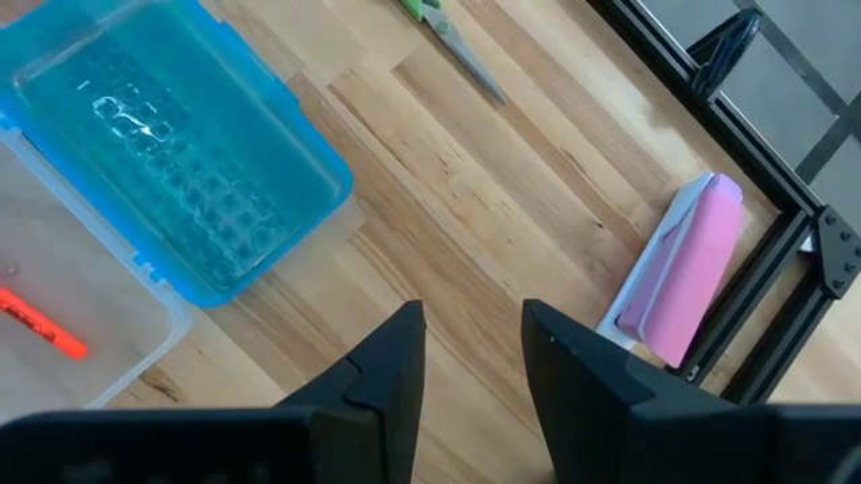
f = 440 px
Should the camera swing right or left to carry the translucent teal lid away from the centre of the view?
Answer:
right
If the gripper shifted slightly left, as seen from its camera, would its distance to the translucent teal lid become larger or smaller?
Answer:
smaller
